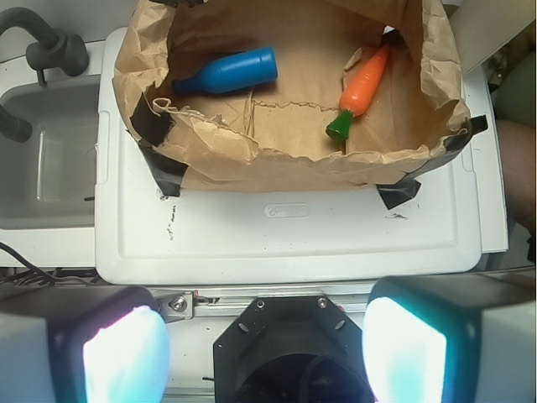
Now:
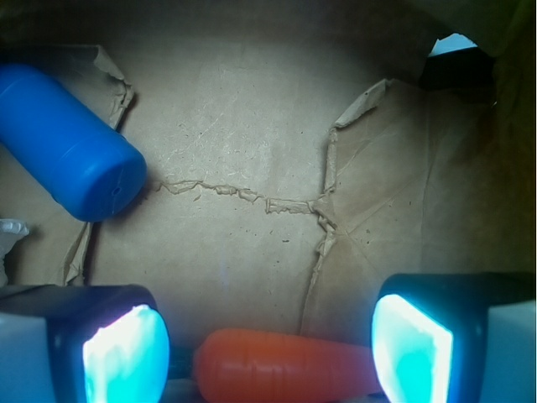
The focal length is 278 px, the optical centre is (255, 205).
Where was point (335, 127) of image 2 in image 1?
[344, 70]
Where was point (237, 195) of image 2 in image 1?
[307, 105]
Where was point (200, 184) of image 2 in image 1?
[291, 102]
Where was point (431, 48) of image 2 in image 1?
[383, 31]
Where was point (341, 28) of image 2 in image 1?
[342, 29]
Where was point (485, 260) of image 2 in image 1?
[419, 113]
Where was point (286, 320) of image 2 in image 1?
[336, 154]
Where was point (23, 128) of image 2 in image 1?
[232, 80]
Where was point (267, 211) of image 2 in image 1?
[321, 110]
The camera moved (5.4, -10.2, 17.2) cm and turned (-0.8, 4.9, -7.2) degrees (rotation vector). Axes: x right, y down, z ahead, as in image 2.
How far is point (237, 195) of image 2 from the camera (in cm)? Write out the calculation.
In image 1: (307, 105)
Lens distortion: small
Without the rotation = (307, 105) rotated by (0.8, -4.9, 7.2) degrees = (295, 108)
Disparity in y = 108 − 195 = -87 px
Pixels from centre = 108 − 205 = -97 px
Depth = (focal length × move down − pixels from centre × move ahead) / disparity = (278 × (-10.2) − (-97) × 17.2) / (-87) = (-2835.6 − (-1668.4)) / (-87) = -1167.2 / (-87) = 13.4 cm
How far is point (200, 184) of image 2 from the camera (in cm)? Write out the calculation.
In image 1: (291, 102)
Lens distortion: small
Without the rotation = (291, 102) rotated by (0.8, -4.9, 7.2) degrees = (280, 102)
Disparity in y = 102 − 184 = -82 px
Pixels from centre = 102 − 205 = -103 px
Depth = (focal length × move down − pixels from centre × move ahead) / disparity = (278 × (-10.2) − (-103) × 17.2) / (-82) = (-2835.6 − (-1771.6)) / (-82) = -1064 / (-82) = 13.0 cm
